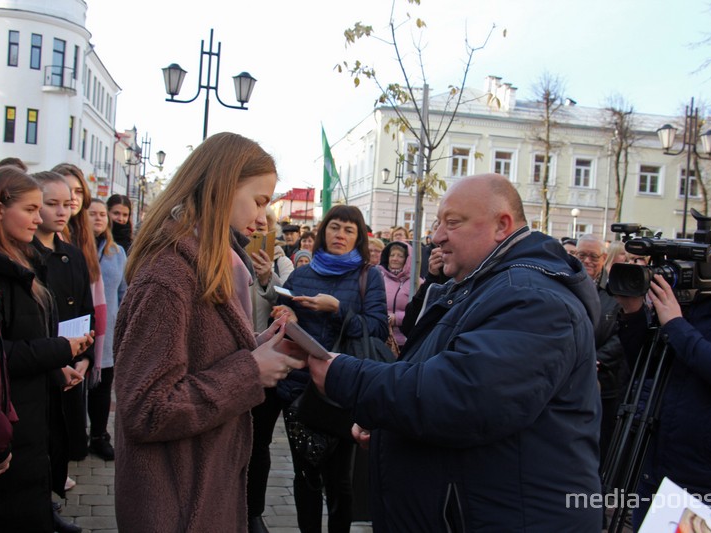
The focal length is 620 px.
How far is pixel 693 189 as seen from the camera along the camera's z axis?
42.6 metres

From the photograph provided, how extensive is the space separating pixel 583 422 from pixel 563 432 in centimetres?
14

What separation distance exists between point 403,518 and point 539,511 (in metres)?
0.45

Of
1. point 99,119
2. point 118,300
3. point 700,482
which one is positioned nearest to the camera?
point 700,482

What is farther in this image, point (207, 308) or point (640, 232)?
point (640, 232)

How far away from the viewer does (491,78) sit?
41478 mm

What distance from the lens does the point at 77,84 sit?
43.9 meters

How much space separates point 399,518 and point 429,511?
0.14 m

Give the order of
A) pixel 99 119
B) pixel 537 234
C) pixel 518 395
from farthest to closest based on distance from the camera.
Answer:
pixel 99 119
pixel 537 234
pixel 518 395

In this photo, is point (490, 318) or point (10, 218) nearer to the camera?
point (490, 318)

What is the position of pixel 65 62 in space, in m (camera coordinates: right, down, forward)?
(-20.27, -14.26, 43.27)

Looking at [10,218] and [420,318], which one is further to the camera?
[10,218]

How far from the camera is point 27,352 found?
301cm

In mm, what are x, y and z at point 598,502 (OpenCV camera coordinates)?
(833, 809, 2117)

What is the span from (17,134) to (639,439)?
4623 centimetres

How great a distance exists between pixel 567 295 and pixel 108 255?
15.5 feet

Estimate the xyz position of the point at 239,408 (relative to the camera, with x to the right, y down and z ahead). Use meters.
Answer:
(-0.38, 0.47, 2.04)

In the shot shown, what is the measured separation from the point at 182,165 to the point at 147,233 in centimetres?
30

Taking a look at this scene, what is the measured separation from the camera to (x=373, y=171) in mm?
41497

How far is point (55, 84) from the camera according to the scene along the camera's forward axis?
42.4 m

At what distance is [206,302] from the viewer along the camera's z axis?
203 centimetres

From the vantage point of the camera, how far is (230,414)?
6.65ft

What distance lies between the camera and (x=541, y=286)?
1980 mm
